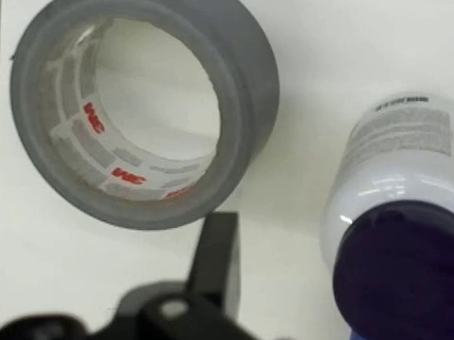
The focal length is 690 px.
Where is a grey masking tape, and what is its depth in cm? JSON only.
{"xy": [141, 190], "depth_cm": 29.8}
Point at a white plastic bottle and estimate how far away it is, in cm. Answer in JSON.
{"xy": [413, 214], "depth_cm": 20.5}
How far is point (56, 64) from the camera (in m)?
0.28
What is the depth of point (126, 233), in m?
0.35
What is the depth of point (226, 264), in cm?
13.1
